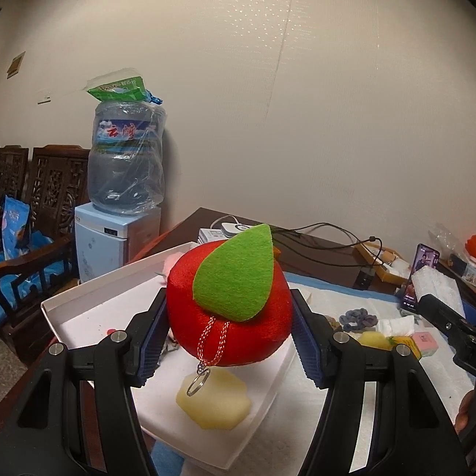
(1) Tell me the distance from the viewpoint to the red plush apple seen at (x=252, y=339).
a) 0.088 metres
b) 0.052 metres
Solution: a) 0.088 metres
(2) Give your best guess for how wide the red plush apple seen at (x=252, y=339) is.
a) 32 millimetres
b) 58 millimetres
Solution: b) 58 millimetres
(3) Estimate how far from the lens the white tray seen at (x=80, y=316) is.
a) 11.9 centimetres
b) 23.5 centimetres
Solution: b) 23.5 centimetres
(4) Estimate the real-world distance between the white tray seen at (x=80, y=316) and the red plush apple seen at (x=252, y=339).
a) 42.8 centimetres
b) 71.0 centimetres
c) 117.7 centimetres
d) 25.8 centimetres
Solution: d) 25.8 centimetres
